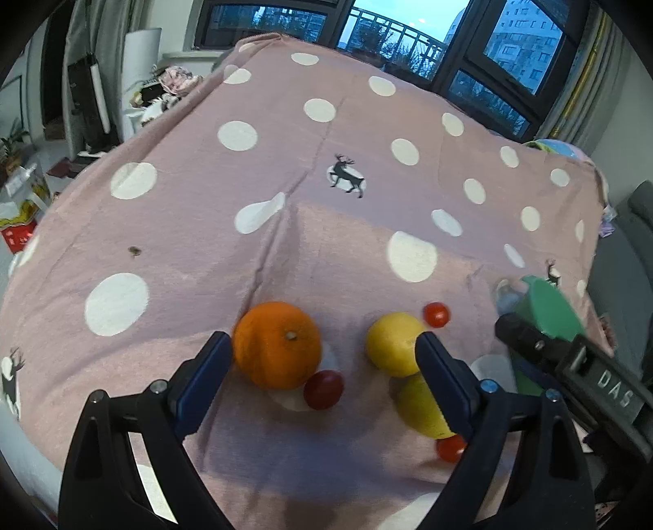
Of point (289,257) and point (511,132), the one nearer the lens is point (289,257).
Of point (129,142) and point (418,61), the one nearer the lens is point (129,142).
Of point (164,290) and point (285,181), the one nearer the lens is point (164,290).
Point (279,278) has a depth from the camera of 21.9 cm.
